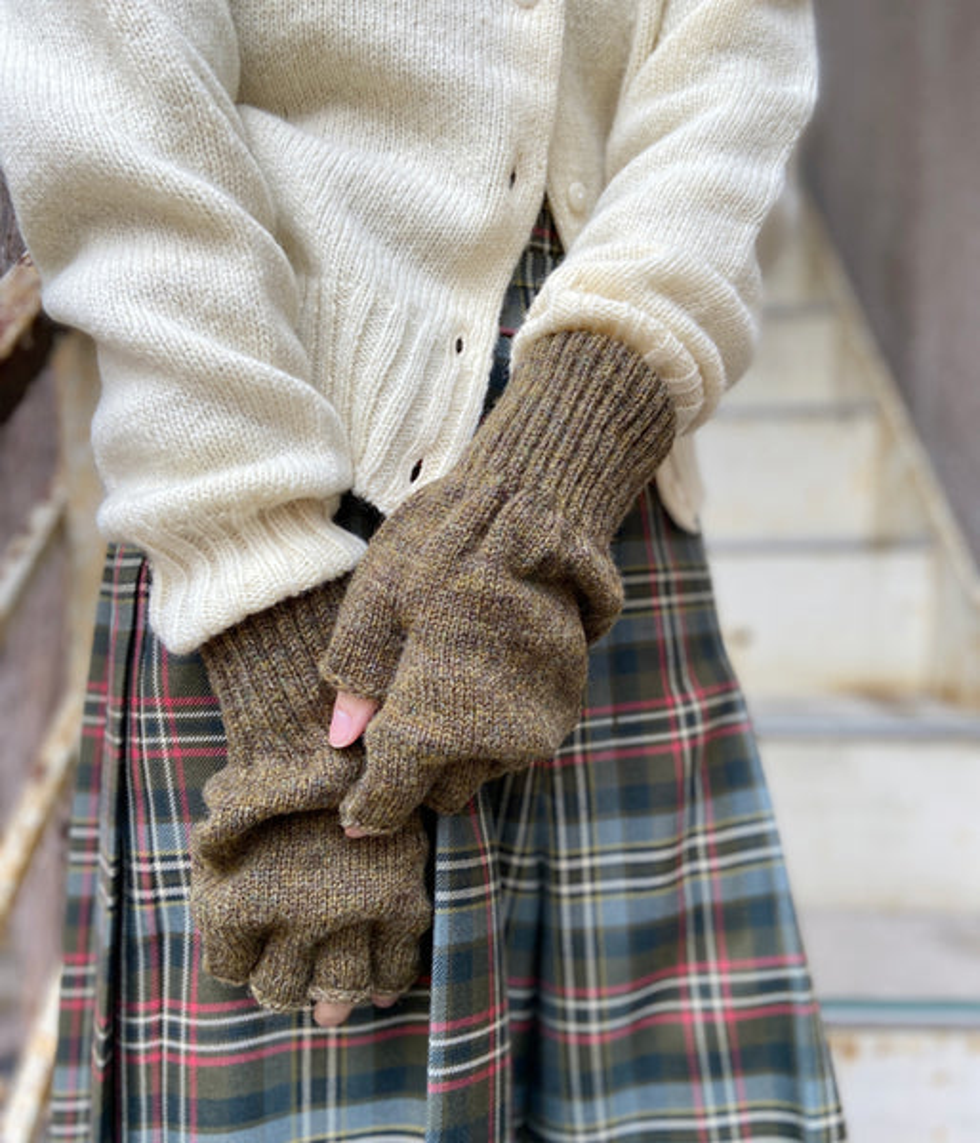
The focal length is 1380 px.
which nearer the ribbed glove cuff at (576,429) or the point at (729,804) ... The ribbed glove cuff at (576,429).
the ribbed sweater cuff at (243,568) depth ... 494 millimetres.
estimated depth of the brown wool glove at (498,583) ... 479 millimetres.
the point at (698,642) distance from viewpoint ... 649 millimetres.
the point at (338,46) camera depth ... 550 millimetres.
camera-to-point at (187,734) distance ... 551 millimetres.
